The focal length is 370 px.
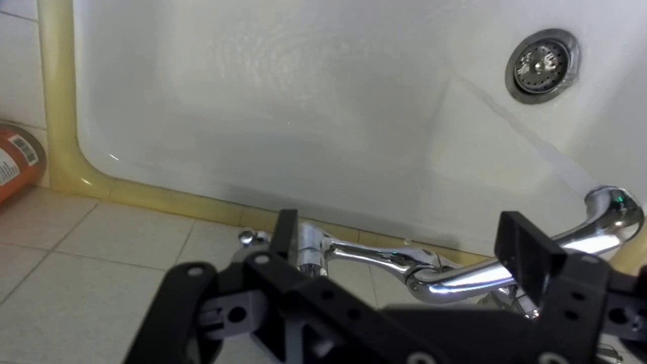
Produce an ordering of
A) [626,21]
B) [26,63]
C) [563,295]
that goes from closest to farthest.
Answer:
[563,295] → [26,63] → [626,21]

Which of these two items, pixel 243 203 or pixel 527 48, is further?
pixel 527 48

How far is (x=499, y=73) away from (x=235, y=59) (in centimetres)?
39.0

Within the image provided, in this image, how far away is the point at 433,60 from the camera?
0.545 meters

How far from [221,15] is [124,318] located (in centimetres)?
38.9

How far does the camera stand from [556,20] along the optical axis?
0.526 metres

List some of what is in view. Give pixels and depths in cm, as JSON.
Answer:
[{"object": "spout", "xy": [596, 233], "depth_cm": 23.0}]

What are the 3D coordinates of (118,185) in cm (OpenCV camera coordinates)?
(-24.2, 0.3, 43.3)

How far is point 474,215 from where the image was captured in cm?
57.3

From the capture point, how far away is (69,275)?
0.329 meters

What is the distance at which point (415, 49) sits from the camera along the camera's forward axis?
535 millimetres

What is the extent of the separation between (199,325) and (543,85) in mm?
630

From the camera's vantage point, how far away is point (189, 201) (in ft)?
1.464

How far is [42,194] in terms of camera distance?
0.406 m

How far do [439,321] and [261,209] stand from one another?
389 mm

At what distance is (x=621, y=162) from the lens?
53.7 cm

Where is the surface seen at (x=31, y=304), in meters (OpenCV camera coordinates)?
(-0.236, 0.097, 0.298)

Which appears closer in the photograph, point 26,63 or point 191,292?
point 191,292
